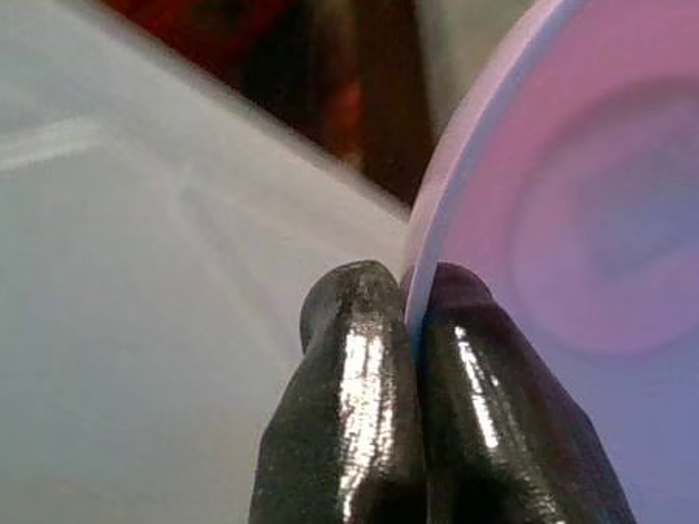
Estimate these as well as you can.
Operator: The pink plate @ 643,267 or the spot at pixel 467,479: which one is farther away from the camera?
Robot: the pink plate @ 643,267
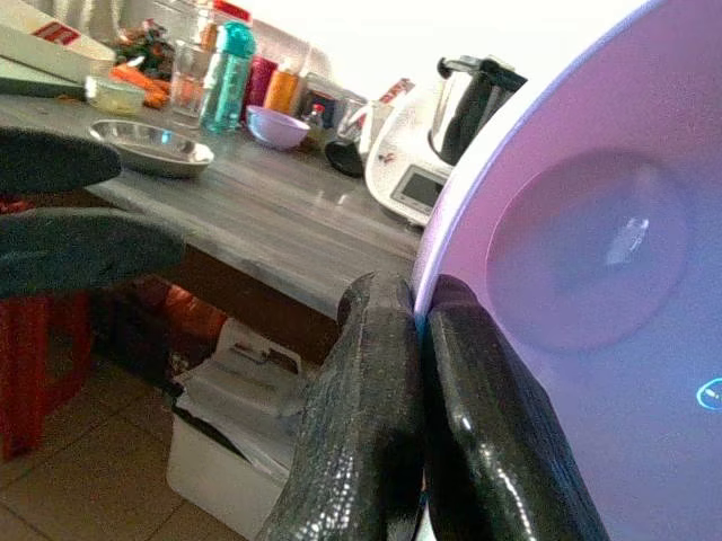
Operator: The white box @ 244,452 or the spot at pixel 306,47: which one is farther away from the camera?
Robot: the spot at pixel 306,47
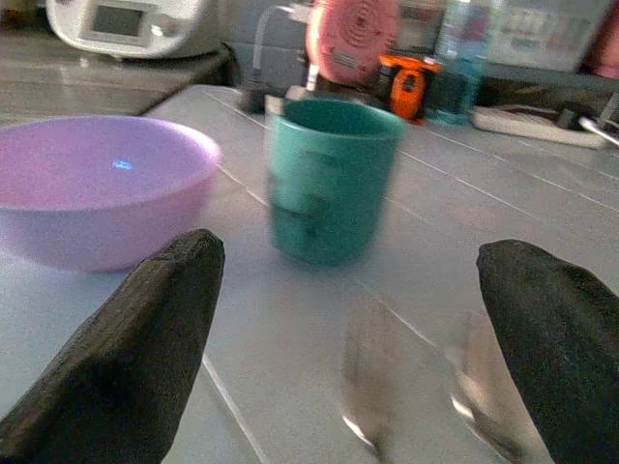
Operator: The cup @ 329,178 or the spot at pixel 551,315: which one is farther away from the camera?
Robot: the cup @ 329,178
